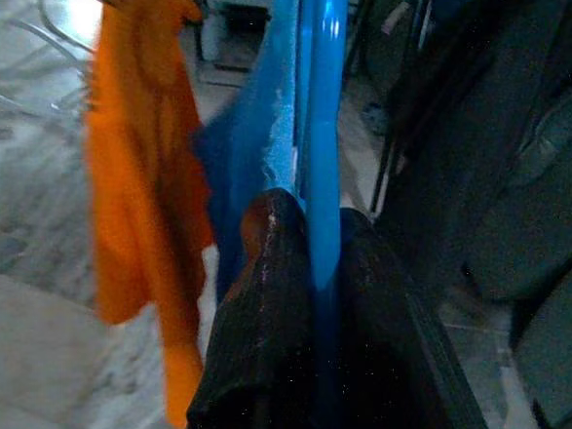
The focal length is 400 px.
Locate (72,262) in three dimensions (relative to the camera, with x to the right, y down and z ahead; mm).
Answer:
(-476, 108, 871)

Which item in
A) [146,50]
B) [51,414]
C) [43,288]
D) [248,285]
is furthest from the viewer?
[43,288]

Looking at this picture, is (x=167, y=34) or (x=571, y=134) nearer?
(x=167, y=34)

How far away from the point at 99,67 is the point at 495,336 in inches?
37.23

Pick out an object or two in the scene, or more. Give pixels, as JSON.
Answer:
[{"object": "blue plastic hanger", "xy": [320, 112]}]

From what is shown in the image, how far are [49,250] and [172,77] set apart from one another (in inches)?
27.32

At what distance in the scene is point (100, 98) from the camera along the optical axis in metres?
0.32

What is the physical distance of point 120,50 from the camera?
0.32 meters

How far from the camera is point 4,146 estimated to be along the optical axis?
3.566 feet

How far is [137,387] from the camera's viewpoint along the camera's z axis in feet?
2.36

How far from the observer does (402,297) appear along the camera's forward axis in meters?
0.06

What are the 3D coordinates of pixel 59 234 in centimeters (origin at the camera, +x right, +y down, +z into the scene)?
(-53.1, 4.7, 91.6)

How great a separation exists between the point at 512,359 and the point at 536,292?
0.18 meters

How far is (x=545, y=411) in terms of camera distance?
749 mm

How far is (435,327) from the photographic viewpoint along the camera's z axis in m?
0.06

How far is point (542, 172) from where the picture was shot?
748 mm

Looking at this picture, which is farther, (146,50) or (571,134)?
(571,134)

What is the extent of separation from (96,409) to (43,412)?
87 millimetres
